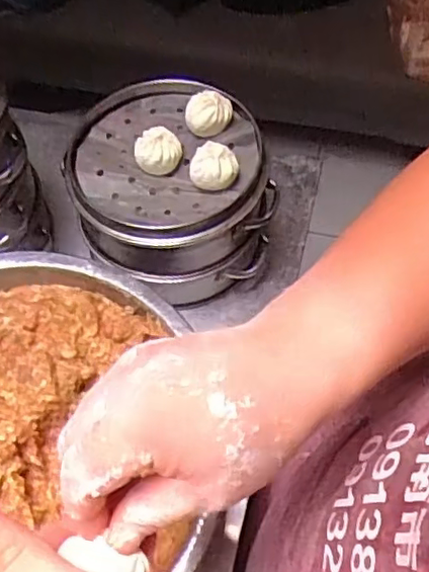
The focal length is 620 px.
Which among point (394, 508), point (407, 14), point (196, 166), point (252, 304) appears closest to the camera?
point (394, 508)

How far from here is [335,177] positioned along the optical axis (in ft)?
5.729

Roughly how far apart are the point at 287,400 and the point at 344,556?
11.8 centimetres

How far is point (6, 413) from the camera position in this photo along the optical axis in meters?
0.474

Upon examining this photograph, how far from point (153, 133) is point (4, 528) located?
1.405ft

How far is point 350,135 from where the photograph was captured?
174.8cm

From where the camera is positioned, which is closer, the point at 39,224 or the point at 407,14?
the point at 39,224

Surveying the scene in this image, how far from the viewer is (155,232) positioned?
0.555m

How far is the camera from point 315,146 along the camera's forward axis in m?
1.748

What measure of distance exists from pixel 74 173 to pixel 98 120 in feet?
0.258

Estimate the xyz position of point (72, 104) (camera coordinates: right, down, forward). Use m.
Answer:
(-0.443, -0.561, 1.940)

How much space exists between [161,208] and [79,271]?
0.101m

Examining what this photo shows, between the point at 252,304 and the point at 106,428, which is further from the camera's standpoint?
the point at 252,304

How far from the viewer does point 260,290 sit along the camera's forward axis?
2.201ft

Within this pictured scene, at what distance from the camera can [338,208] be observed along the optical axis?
5.796 feet

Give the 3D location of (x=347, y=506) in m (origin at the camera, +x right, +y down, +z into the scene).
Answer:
(0.071, 0.118, 0.326)

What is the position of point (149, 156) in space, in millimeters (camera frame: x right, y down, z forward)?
(-62, -122, 589)

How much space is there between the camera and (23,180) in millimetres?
615

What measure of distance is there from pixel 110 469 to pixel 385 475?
148 millimetres

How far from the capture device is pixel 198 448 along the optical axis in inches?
9.09

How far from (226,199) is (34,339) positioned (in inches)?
8.54

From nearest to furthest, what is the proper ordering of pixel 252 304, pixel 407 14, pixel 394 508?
pixel 394 508, pixel 252 304, pixel 407 14

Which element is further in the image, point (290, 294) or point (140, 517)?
point (290, 294)
